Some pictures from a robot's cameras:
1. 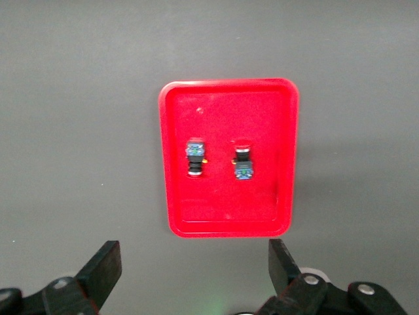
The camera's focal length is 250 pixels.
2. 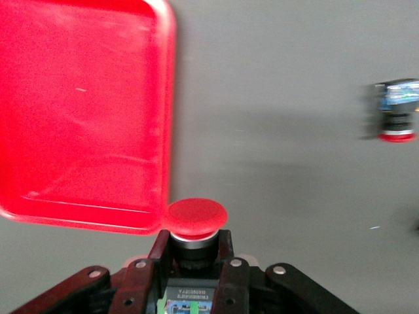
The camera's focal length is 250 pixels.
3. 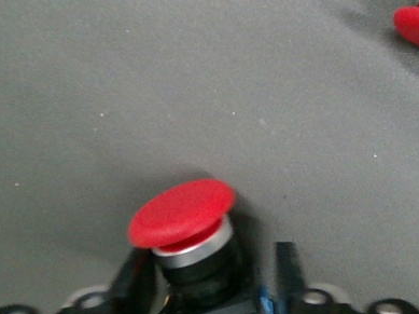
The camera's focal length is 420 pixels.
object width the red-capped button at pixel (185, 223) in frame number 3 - 0.039 m.
